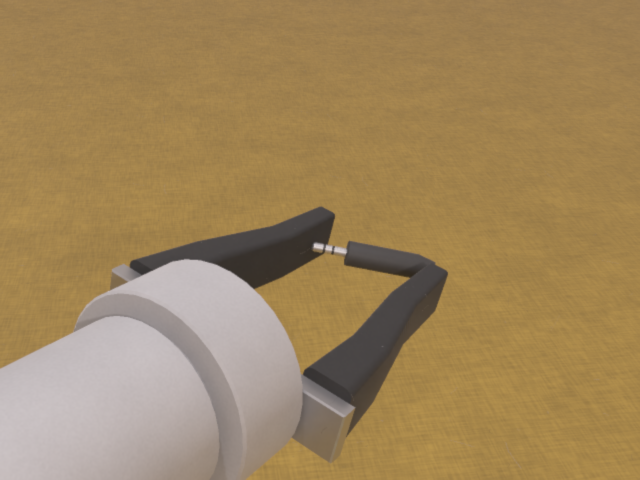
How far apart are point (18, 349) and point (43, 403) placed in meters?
0.471

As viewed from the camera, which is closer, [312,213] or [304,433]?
[304,433]

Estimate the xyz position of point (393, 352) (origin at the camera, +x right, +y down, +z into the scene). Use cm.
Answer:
(2.4, 3.6, 26.0)

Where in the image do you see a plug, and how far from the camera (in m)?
(377, 258), 0.314 m

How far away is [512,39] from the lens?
151.9 centimetres

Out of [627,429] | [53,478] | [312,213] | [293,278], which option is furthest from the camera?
[293,278]

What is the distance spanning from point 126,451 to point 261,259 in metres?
0.120

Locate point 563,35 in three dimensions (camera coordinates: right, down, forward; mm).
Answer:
(468, -393, 1561)

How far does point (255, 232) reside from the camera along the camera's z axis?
295mm

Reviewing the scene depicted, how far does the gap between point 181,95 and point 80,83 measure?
0.523ft

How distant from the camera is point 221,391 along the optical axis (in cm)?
20.5

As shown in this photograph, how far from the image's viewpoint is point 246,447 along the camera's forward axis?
0.207m

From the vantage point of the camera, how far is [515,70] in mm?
1334

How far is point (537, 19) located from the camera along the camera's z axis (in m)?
1.676

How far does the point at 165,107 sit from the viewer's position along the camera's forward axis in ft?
3.651

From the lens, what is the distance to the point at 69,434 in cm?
17.4

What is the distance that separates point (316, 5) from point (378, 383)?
5.142 feet

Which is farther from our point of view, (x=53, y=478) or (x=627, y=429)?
(x=627, y=429)
